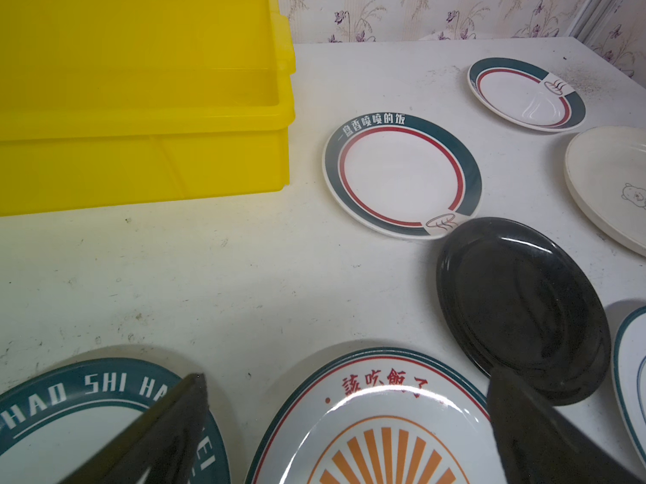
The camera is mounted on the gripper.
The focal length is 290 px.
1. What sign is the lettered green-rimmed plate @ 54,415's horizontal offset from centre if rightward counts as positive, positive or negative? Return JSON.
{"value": "negative"}
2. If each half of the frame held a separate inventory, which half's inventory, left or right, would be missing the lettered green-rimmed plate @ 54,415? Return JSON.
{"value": "right"}
